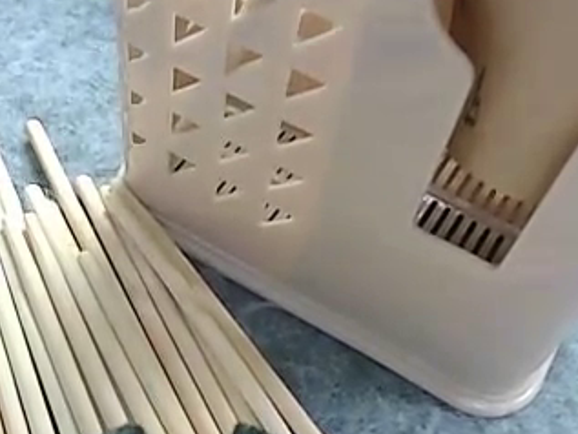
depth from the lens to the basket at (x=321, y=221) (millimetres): 218
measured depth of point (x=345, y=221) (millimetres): 213
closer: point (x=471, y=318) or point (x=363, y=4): point (x=363, y=4)
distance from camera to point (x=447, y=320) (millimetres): 218
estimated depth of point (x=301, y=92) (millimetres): 192
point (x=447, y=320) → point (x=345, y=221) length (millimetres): 37
